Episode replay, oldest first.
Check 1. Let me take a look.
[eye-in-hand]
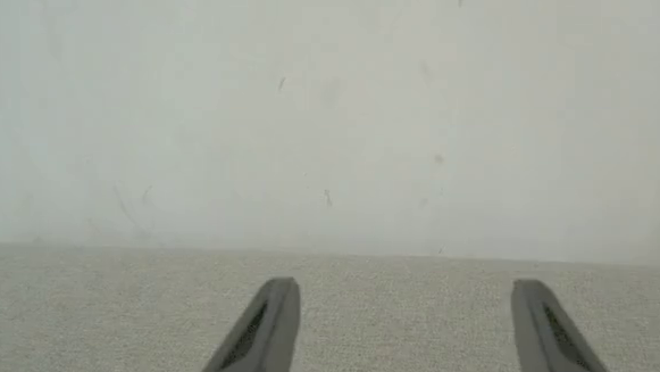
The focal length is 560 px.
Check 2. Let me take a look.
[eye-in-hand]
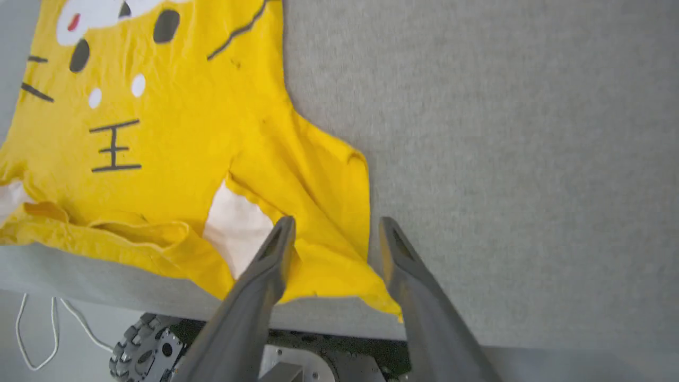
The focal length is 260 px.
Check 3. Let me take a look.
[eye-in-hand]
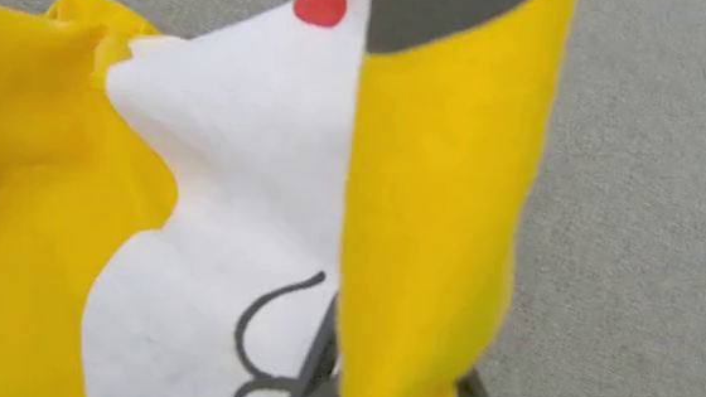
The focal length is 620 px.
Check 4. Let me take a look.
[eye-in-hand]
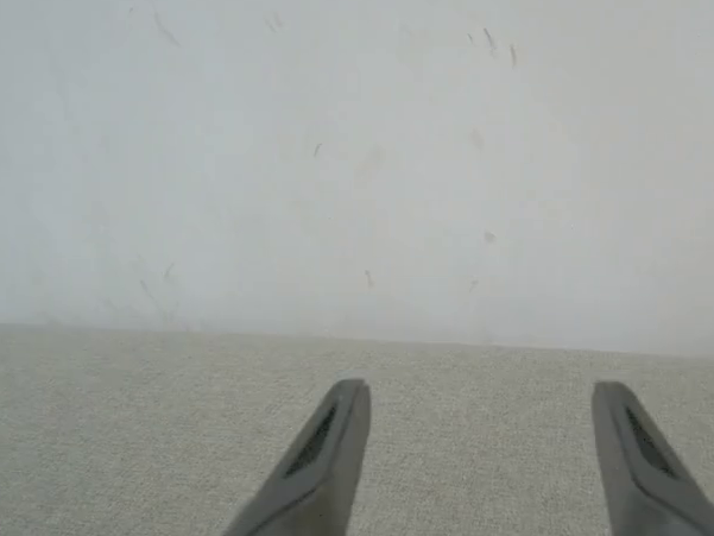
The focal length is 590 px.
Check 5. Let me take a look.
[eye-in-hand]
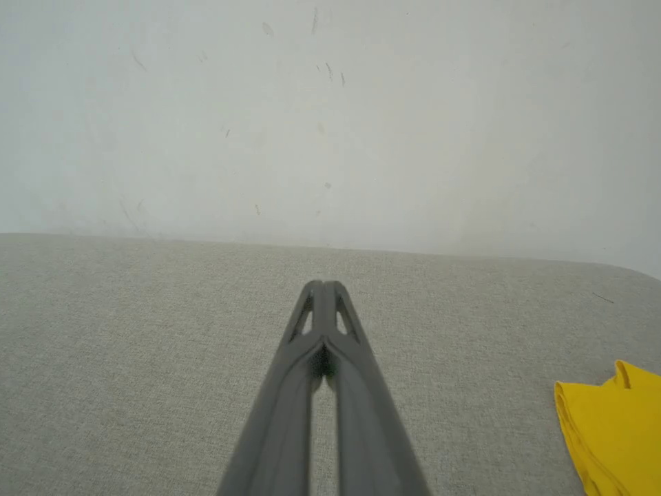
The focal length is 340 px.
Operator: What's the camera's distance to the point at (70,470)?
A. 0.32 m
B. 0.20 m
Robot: B
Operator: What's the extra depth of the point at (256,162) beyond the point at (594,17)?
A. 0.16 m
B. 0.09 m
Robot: A
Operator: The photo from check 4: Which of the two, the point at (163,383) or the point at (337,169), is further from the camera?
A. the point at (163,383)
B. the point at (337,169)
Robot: B
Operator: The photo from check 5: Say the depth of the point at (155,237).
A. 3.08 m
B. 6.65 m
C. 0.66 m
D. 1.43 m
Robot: C
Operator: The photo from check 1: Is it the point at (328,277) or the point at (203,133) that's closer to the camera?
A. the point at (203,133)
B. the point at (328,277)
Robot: B
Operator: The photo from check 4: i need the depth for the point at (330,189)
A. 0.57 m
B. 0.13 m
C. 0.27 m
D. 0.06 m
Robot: A
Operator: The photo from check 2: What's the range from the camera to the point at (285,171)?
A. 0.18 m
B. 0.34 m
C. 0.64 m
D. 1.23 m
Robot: A
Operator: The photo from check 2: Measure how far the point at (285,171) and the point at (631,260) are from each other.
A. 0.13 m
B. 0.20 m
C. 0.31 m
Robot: B
